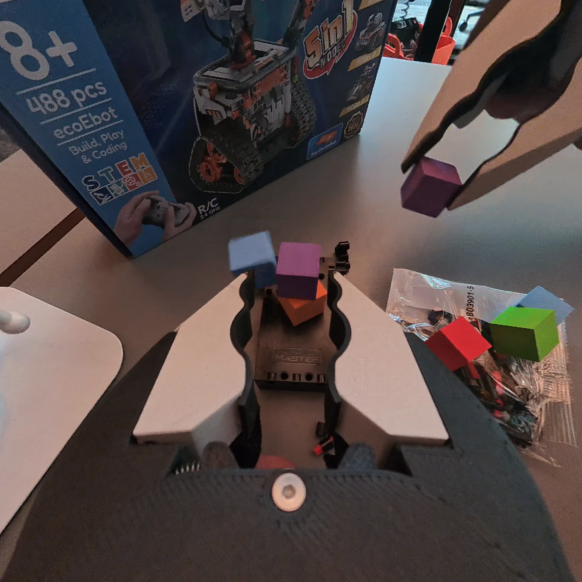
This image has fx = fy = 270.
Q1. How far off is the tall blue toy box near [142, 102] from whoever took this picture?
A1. Close to 18.1 centimeters.

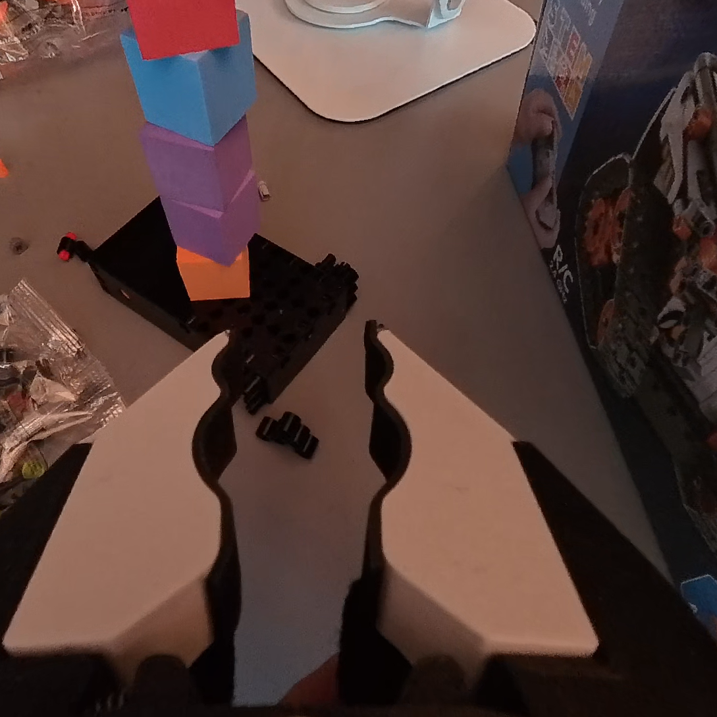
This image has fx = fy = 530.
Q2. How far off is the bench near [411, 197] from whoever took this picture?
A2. Close to 29.1 centimeters.

